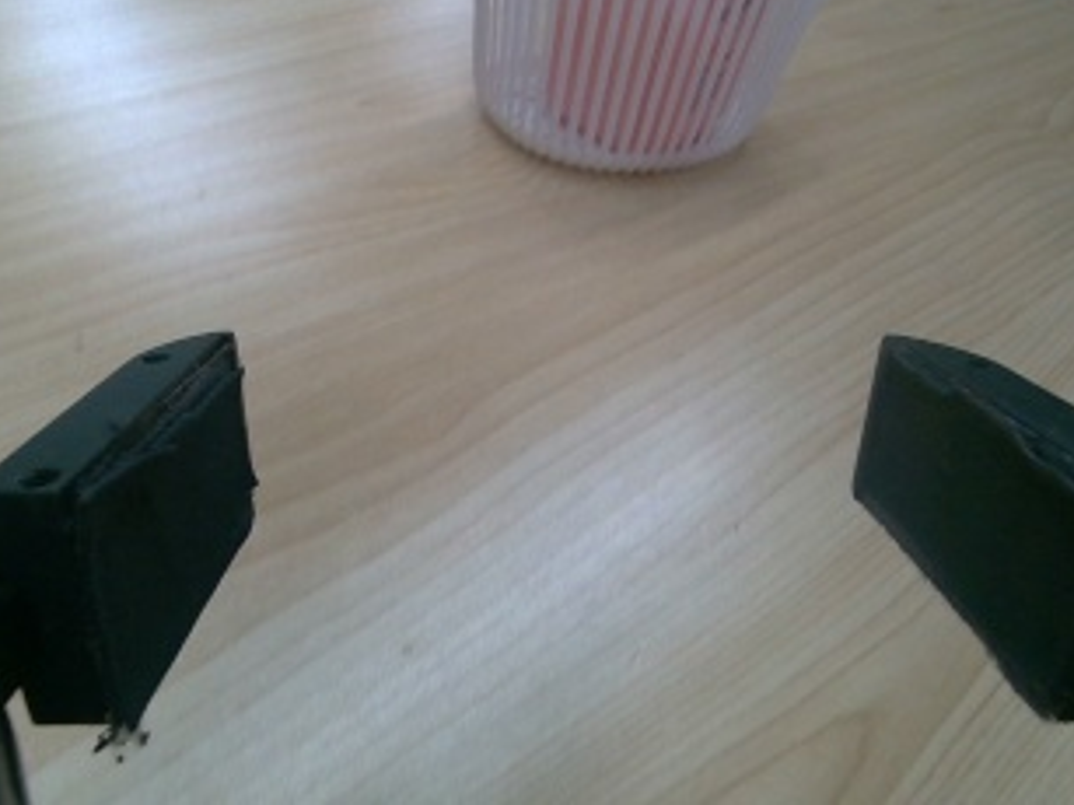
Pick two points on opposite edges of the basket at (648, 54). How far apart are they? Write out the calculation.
Physical span ~ 12.0 cm
Edge pixels: (474, 68), (781, 68)
Span in the image = 781 - 474 = 307 px
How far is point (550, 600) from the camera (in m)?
0.19
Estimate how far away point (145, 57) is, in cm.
33.7
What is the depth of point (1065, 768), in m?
0.18
